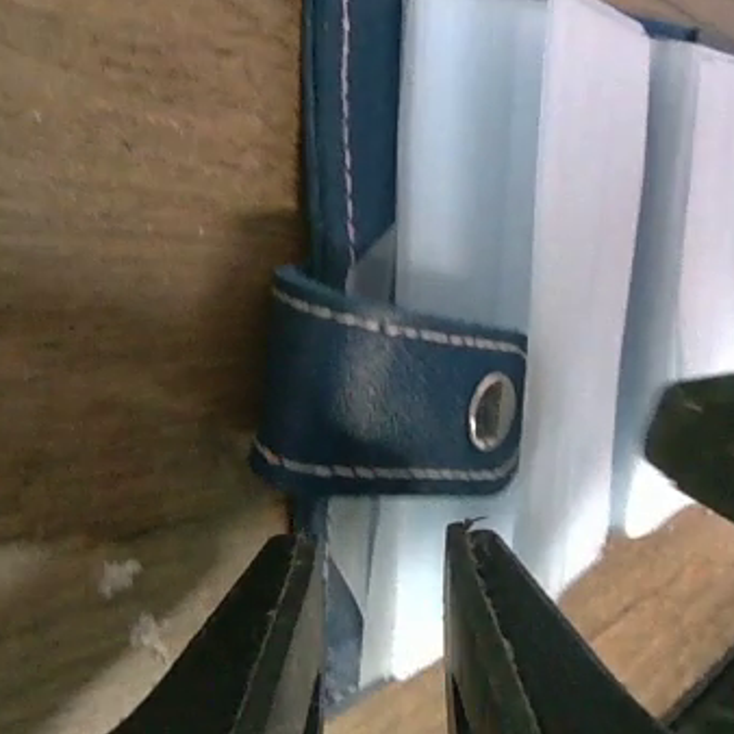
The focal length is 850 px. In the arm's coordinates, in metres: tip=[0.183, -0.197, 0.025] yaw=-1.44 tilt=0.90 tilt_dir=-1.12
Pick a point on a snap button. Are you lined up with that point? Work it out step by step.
Snap button: pixel (494, 400)
Where the gripper would land if it went straight down: (271, 531)
Gap right in the picture ~ 0.020 m
Gap up in the picture ~ 0.015 m
Picture right, in the arm's axes = (cos(yaw), sin(yaw)) = (cos(-1.44), sin(-1.44)) = (0.130, -0.991)
Picture up, in the arm's axes = (-sin(yaw), cos(yaw)) = (0.991, 0.130)
Move = gap right * picture right + gap up * picture up = 0.020 * (0.130, -0.991) + 0.015 * (0.991, 0.130) = (0.017, -0.018) m
New position = tip + move = (0.183, -0.197) + (0.017, -0.018) = (0.200, -0.215) m
Distance to move = sqrt(0.017**2 + (-0.018)**2) = 0.025 m
Lined up (within 0.02 m)? 0.025 >= 0.02, so no
